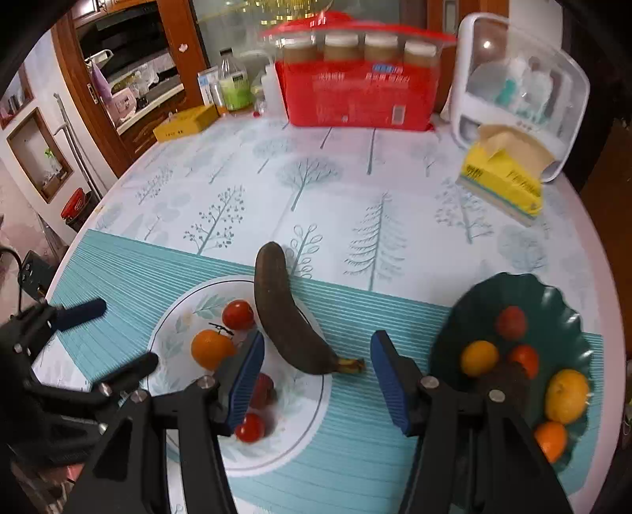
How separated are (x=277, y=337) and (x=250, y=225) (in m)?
0.16

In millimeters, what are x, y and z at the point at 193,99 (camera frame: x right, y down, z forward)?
(-403, -562, 563)

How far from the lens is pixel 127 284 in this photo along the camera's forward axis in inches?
10.45

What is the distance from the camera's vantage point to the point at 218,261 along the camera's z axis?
0.27 metres

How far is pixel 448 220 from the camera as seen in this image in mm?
267

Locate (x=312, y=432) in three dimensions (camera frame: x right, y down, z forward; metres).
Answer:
(-0.004, 0.133, 0.169)

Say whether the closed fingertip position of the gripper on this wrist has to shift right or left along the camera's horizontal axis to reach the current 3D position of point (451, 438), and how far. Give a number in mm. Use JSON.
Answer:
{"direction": "right", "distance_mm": 36}

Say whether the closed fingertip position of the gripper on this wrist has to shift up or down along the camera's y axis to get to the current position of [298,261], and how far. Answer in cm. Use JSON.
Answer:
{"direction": "up", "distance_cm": 4.7}

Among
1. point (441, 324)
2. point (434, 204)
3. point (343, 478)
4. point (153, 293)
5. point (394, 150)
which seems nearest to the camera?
point (343, 478)

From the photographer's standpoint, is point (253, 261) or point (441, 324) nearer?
point (441, 324)

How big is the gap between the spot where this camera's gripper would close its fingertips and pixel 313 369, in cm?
6.3

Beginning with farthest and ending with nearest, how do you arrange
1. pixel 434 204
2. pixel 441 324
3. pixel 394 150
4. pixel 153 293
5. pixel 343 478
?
pixel 394 150, pixel 434 204, pixel 153 293, pixel 441 324, pixel 343 478

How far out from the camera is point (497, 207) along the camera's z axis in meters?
0.27

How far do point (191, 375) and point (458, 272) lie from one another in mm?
297

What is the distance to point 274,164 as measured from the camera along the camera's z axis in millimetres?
359

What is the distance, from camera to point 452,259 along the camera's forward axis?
0.24 metres

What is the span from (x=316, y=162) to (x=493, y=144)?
0.27 m

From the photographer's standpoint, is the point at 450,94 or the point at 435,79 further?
the point at 450,94

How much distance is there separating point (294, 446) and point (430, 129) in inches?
22.05

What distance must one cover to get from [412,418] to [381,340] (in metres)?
0.05

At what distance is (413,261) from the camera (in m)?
0.24

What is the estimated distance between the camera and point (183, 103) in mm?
1202

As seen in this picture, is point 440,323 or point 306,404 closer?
point 306,404

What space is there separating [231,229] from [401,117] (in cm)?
36.3

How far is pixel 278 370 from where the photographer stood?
199mm

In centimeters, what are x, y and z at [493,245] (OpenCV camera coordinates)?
(22.0, -3.3, 24.2)

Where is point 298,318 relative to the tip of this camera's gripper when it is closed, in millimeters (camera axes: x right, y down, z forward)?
(-16, 2, 67)
